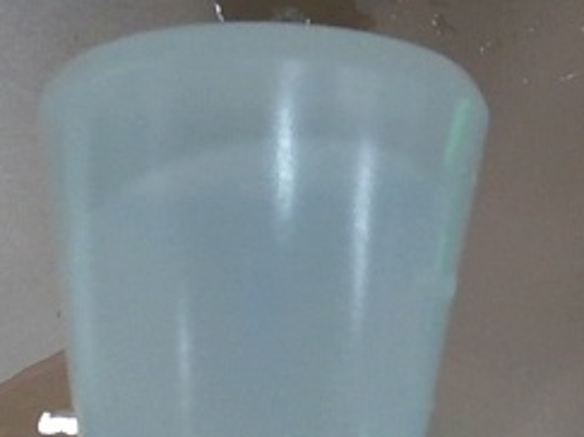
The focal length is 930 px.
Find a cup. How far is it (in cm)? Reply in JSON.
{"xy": [263, 183], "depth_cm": 12.3}
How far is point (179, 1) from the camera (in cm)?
32.7
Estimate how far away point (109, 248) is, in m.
0.131
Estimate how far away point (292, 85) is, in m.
0.123
